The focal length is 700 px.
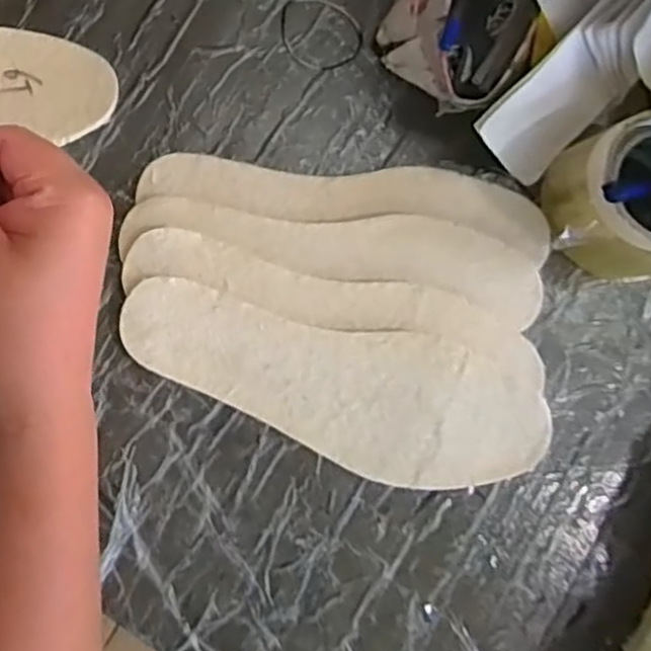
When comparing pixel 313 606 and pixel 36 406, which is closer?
pixel 36 406

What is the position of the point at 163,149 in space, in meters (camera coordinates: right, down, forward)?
(-0.116, -0.127, 0.476)

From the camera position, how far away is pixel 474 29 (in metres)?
0.487

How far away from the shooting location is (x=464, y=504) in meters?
0.521

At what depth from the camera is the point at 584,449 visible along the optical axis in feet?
1.753

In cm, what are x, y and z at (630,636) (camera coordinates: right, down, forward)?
(16.6, 17.4, 53.2)

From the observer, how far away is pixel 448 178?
515 mm

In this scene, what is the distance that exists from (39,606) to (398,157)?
371 mm

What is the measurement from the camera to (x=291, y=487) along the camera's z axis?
0.492 metres

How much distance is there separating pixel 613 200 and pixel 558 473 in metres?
0.182

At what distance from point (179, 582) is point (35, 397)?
0.257 meters

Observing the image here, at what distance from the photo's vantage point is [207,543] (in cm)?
47.7

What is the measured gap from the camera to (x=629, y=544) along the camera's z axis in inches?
21.35

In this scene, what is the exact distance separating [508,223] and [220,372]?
22.1 cm

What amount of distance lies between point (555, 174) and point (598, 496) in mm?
209

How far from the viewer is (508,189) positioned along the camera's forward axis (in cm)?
52.7

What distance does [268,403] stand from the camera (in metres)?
0.481

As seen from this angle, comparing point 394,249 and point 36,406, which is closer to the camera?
point 36,406

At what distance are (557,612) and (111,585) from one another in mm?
277

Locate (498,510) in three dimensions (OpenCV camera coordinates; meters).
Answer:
(0.098, 0.108, 0.526)
